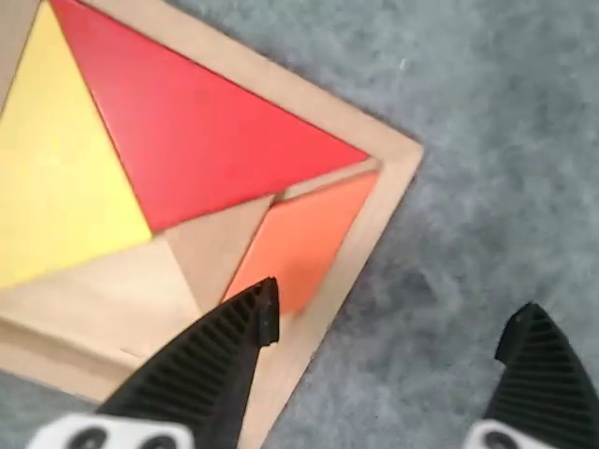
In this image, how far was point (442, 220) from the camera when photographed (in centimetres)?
14.3

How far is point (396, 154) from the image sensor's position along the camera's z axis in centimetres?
12.8

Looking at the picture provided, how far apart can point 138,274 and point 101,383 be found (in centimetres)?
3.8

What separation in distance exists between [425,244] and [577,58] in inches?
2.99

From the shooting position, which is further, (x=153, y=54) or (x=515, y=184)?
(x=515, y=184)

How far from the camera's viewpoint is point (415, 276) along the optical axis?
0.147 metres

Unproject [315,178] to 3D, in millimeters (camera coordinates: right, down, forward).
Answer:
(2, -14, 128)

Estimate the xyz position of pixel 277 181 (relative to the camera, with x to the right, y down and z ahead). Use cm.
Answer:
(-0.9, -1.3, 12.4)

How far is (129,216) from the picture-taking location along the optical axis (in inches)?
4.84

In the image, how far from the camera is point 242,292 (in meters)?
0.113

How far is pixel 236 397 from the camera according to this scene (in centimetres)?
9.2

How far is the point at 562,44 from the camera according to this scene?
0.437ft

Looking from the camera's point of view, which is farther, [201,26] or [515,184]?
[515,184]

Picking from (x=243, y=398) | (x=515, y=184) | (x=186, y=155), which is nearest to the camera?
(x=243, y=398)

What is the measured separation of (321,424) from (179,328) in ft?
0.211

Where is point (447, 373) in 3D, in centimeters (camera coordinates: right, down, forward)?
(5.2, 5.5, 15.7)

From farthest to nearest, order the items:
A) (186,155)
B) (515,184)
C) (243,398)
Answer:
(515,184) → (186,155) → (243,398)

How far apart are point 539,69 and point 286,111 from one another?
0.082 m

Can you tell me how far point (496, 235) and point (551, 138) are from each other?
3.6cm

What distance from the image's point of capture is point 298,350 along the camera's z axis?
0.457 feet

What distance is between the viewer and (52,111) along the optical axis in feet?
0.375

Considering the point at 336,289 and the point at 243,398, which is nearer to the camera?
the point at 243,398

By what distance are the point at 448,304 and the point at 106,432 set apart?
4.55 inches
